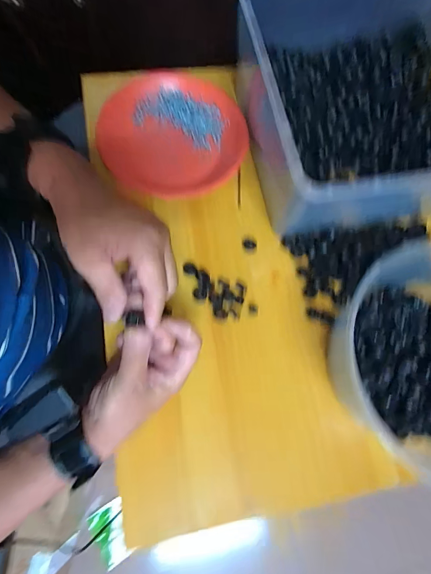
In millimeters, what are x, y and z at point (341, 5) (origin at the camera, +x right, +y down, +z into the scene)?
(158, -353, 400)

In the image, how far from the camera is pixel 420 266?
0.358 meters

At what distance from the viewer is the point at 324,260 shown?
1.312ft

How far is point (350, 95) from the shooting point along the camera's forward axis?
444mm

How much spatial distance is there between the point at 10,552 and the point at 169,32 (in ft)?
2.911

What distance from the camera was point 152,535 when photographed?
0.301 m

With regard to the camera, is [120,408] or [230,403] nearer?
[120,408]

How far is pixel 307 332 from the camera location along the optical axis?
38.6cm

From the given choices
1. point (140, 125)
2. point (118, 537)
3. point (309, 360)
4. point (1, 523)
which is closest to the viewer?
point (1, 523)

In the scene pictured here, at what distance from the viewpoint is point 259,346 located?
385 mm

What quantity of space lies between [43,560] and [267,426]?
481 millimetres

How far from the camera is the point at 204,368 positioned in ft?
1.244

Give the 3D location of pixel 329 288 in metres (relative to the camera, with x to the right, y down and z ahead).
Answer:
(0.144, 0.002, 0.398)

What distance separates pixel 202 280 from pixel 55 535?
0.505 m

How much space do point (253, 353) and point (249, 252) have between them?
130 mm

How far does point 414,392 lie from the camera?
355mm

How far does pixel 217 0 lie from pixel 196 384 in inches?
23.42

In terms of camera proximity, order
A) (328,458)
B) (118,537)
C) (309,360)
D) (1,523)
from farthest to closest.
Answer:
(118,537), (309,360), (328,458), (1,523)

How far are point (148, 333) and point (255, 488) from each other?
204mm

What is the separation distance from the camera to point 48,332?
1.159ft

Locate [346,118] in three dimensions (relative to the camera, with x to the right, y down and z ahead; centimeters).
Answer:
(18.5, -24.0, 45.0)

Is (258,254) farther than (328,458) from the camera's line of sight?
Yes

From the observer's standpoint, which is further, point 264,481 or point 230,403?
point 230,403
